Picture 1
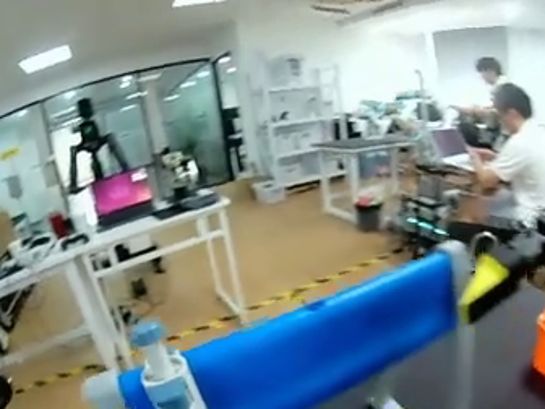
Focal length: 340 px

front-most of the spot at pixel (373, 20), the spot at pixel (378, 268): spot at pixel (378, 268)
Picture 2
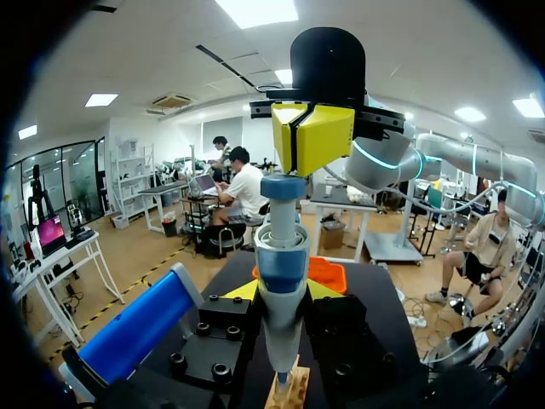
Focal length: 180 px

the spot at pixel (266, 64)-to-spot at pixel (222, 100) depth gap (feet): 5
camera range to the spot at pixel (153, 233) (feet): 9
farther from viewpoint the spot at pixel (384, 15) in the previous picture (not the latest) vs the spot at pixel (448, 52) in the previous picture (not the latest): spot at pixel (448, 52) in the previous picture (not the latest)
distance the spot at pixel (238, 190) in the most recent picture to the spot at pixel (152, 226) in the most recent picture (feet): 8
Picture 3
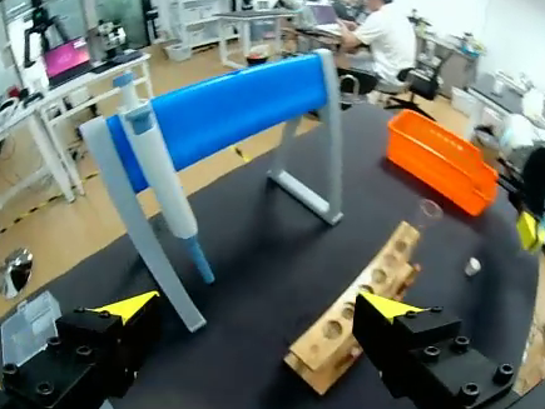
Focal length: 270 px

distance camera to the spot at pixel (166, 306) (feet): 1
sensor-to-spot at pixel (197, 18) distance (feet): 11
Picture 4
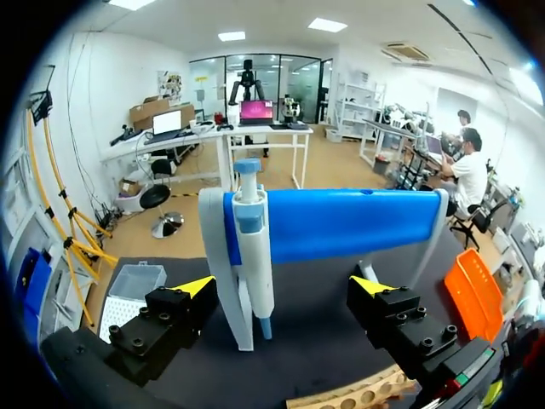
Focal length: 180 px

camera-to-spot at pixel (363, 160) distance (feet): 10
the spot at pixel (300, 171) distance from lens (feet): 8
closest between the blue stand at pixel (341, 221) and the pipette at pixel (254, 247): pipette
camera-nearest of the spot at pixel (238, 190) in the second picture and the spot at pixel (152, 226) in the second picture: spot at pixel (238, 190) in the second picture
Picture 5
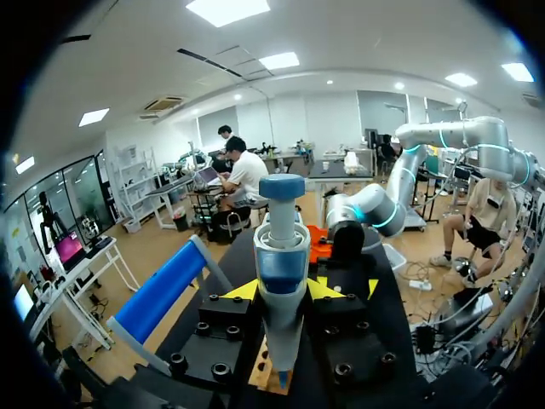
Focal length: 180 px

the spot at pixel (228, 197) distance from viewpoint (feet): 7
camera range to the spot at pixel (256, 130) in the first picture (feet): 16
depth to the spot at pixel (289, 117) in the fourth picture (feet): 6
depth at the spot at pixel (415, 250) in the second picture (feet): 6
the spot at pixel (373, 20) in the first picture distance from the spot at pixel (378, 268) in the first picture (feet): 14
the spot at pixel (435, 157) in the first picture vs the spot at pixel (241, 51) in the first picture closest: spot at pixel (435, 157) in the first picture
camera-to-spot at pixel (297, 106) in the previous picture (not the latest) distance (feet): 5
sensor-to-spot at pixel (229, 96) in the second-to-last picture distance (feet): 15
